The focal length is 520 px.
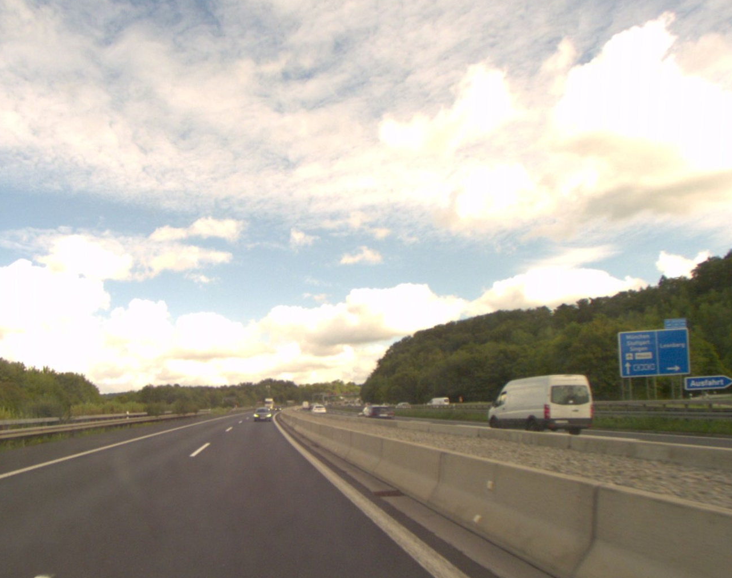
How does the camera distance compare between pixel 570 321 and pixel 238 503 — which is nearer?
pixel 238 503

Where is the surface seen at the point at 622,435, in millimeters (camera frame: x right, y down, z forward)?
(9362, 5718, 21564)

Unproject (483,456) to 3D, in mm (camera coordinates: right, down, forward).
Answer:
(1993, 2949, 9393)

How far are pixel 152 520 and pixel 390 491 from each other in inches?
179

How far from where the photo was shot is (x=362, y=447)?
1290 centimetres

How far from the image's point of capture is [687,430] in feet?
87.0

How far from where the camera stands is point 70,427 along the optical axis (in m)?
24.2

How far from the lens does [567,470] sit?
7612 millimetres

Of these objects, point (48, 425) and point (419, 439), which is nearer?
point (419, 439)

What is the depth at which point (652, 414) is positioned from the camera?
95.5ft

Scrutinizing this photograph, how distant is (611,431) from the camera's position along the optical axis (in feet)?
67.9

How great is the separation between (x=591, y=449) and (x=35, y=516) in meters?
8.80

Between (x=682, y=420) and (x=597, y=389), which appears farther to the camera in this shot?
(x=682, y=420)

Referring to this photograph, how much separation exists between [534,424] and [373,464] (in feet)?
46.7

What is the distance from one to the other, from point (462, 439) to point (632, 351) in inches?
1797

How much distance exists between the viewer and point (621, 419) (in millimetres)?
20750

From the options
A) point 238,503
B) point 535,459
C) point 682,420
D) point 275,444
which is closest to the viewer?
point 238,503

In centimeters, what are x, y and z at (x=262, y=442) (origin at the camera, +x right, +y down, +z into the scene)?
(-453, 656, 2158)

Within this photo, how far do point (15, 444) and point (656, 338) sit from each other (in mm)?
53653

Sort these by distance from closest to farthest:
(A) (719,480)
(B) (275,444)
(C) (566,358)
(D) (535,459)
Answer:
(A) (719,480)
(D) (535,459)
(B) (275,444)
(C) (566,358)

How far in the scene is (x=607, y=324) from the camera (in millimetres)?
78572

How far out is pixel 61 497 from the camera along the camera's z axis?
26.9ft

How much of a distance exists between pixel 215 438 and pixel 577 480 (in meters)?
21.2
